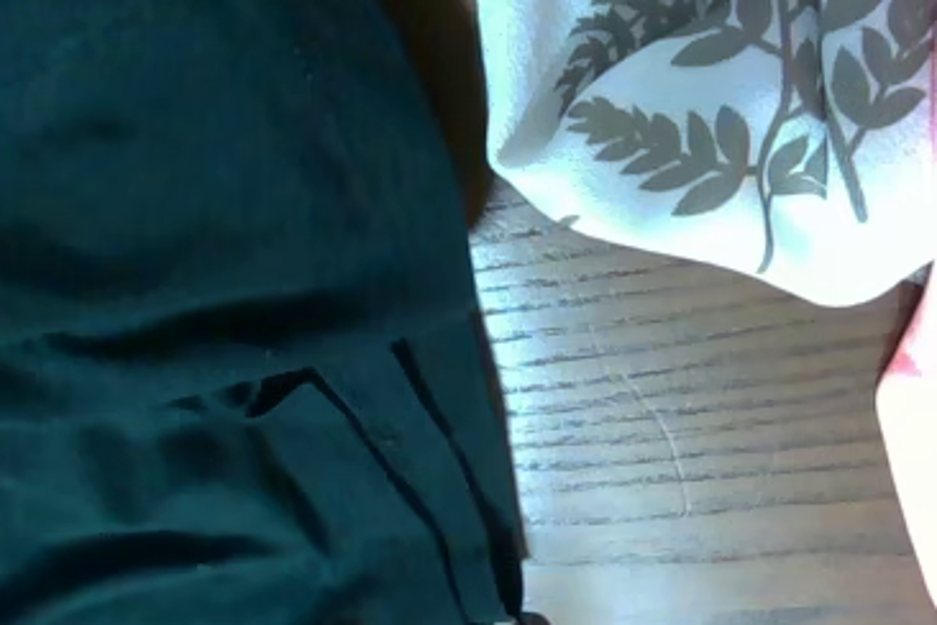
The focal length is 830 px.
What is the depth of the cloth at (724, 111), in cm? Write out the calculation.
Real span ≈ 6.1 cm
Edges: (490, 111), (930, 111)
Span in pixels = 930 - 490 = 440 px
Distance from the camera = focal length * real span / span in pixels = 830 * 6.1 / 440 = 11.5 cm
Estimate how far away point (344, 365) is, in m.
0.16
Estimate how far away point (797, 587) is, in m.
0.18
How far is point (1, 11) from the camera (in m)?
0.13
